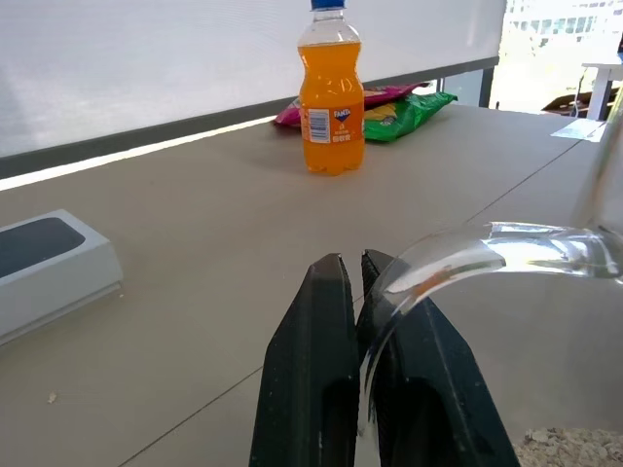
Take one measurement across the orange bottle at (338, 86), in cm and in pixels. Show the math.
Actual span ~ 5.7 cm
Edge pixels: (301, 88), (361, 86)
Span in pixels = sqrt((361 - 301)**2 + (88 - 86)**2) = 60 px
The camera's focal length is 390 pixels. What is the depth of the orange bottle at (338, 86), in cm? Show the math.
Depth = focal length * actual span / span in pixels = 390 * 5.7 / 60 = 37.0 cm
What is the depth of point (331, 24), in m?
0.34
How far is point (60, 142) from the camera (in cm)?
55.1
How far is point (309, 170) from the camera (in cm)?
41.5
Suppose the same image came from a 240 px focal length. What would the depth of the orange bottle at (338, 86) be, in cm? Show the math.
Depth = focal length * actual span / span in pixels = 240 * 5.7 / 60 = 22.8 cm
